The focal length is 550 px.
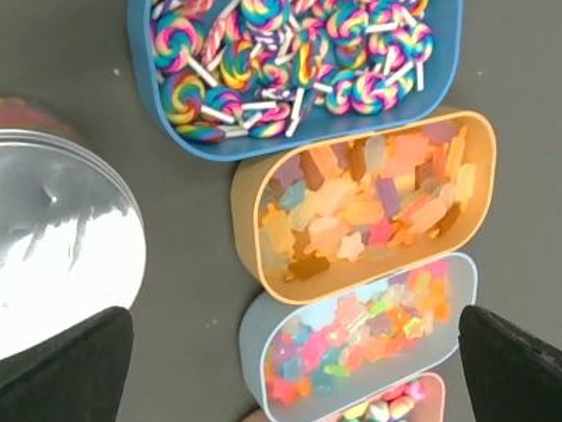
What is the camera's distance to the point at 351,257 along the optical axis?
0.377 m

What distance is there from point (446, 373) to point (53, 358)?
474 millimetres

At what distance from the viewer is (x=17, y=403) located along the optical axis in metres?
0.088

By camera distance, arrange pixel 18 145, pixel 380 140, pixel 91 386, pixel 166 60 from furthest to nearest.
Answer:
pixel 380 140 → pixel 166 60 → pixel 18 145 → pixel 91 386

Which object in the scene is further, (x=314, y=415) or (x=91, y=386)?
(x=314, y=415)

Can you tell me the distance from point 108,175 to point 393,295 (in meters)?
0.283

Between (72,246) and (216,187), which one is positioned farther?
(216,187)

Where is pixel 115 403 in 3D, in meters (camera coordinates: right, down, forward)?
(-0.041, 0.047, 0.135)

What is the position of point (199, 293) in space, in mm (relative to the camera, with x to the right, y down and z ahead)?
(-52, 53, 353)

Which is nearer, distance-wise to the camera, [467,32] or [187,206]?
[187,206]

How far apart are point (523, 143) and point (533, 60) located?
0.067 m

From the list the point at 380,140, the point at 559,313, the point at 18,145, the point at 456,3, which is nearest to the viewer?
the point at 18,145

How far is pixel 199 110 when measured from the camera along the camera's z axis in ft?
0.961

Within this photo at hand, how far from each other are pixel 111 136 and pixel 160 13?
0.071m

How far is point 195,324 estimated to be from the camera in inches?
14.11

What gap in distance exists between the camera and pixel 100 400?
12.3cm

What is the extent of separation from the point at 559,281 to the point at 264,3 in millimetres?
444

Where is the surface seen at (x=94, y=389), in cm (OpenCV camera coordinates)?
(-4.1, 3.9, 12.0)

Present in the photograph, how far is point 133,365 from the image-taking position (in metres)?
0.346

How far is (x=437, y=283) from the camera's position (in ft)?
1.447

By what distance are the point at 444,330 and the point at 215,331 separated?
197mm

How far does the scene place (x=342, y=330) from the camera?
0.412 meters

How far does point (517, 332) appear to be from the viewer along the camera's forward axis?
0.121 metres
